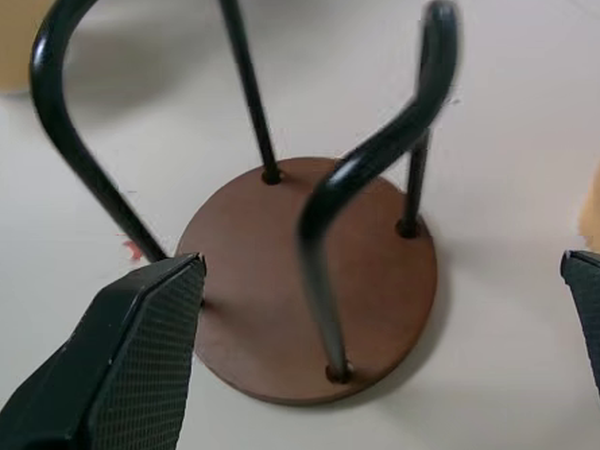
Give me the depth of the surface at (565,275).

About 10.0 centimetres

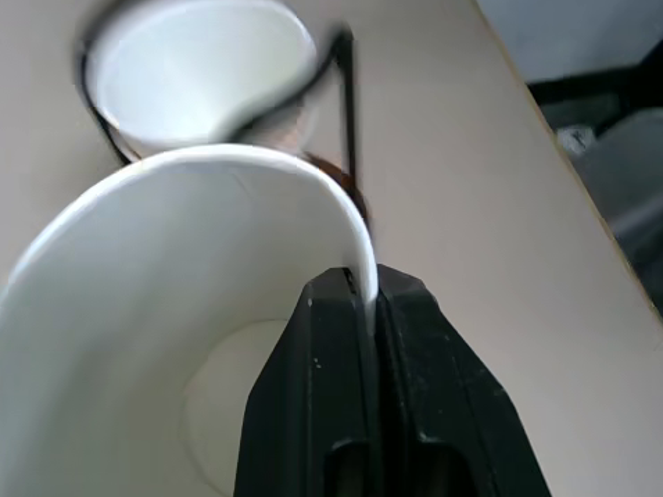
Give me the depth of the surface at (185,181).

About 9.8 centimetres

